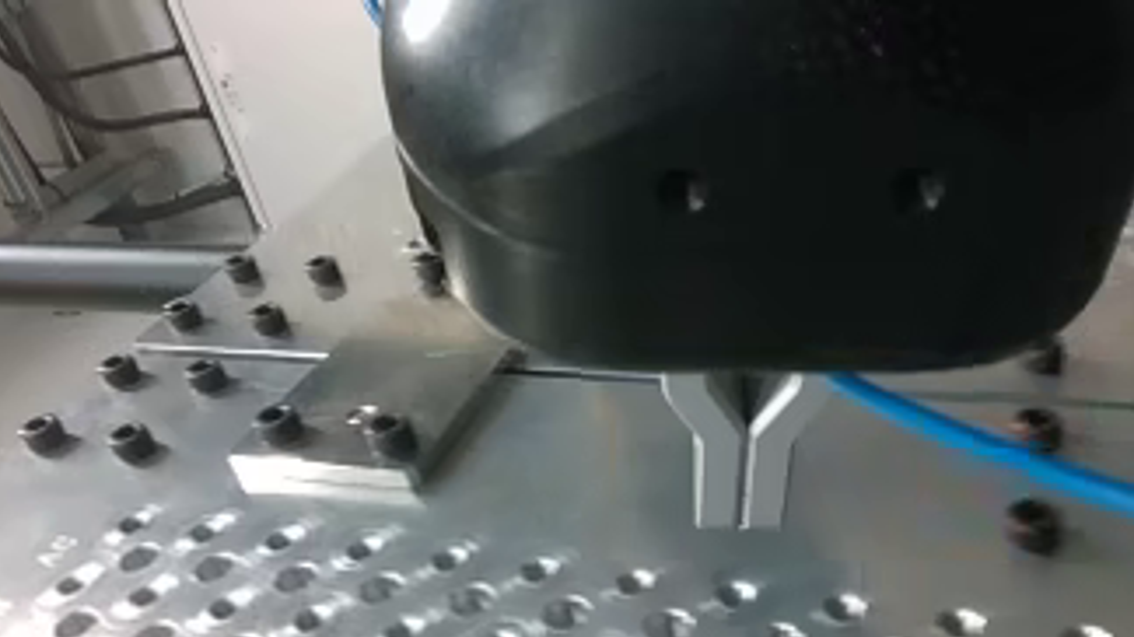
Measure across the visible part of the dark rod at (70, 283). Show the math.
Physical size ≈ 2.5 cm
Endpoints: (70, 305), (71, 245)
Size in the image = √((71 − 70)² + (305 − 245)²) = 60 px
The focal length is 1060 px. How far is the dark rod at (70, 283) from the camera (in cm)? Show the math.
Depth = focal length × physical size ÷ size in the image = 1060 × 2.5 ÷ 60 = 44.2 cm
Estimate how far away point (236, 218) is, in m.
2.071
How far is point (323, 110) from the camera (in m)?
1.640
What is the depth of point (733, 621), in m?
0.192
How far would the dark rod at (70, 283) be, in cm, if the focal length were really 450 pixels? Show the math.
Depth = focal length × physical size ÷ size in the image = 450 × 2.5 ÷ 60 = 18.8 cm
